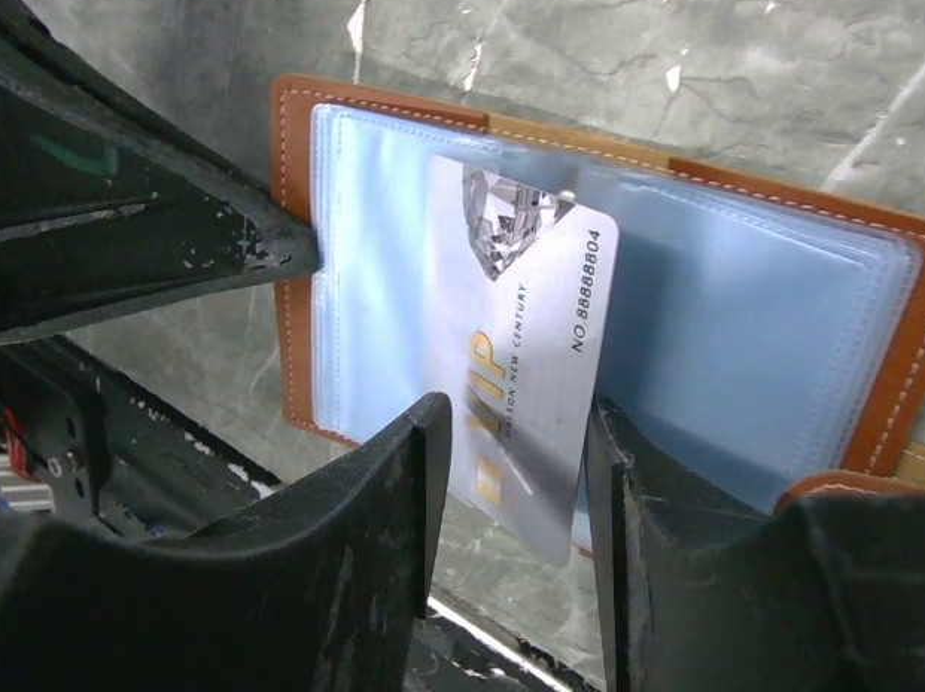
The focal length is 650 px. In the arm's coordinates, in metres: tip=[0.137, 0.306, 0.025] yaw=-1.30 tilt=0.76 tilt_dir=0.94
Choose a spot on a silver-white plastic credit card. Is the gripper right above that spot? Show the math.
Silver-white plastic credit card: pixel (525, 320)
Going straight down, the gripper lands at: (517, 412)
Error right in the picture: about 0.003 m
Error up in the picture: about 0.023 m
Picture right, in the arm's axes = (cos(yaw), sin(yaw)) = (cos(-1.30), sin(-1.30)) = (0.267, -0.964)
Picture up, in the arm's axes = (-sin(yaw), cos(yaw)) = (0.964, 0.267)
Move = error right * picture right + error up * picture up = 0.003 * (0.267, -0.964) + 0.023 * (0.964, 0.267) = (0.023, 0.003) m
New position = tip + move = (0.137, 0.306) + (0.023, 0.003) = (0.160, 0.309) m
Length of the move = sqrt(0.023^2 + 0.003^2) = 0.023 m
Lined up (within 0.02 m)? 0.023 >= 0.02, so no
